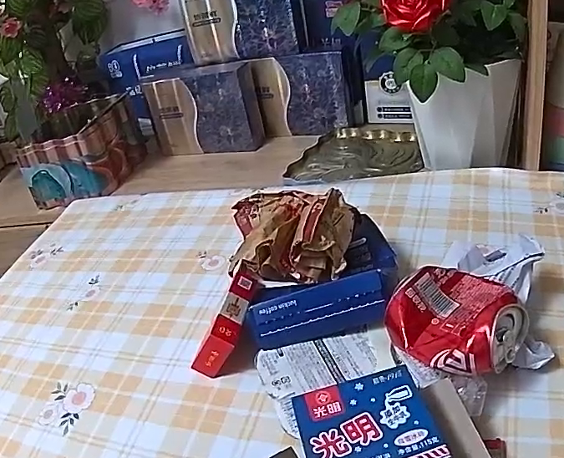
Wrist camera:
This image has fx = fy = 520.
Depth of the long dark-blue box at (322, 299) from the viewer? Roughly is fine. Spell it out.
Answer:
four hundred twenty-one millimetres
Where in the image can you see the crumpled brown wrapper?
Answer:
(293, 232)
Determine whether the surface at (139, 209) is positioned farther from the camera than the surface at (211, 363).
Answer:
yes
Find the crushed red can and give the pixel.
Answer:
(456, 320)
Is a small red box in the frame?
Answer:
yes
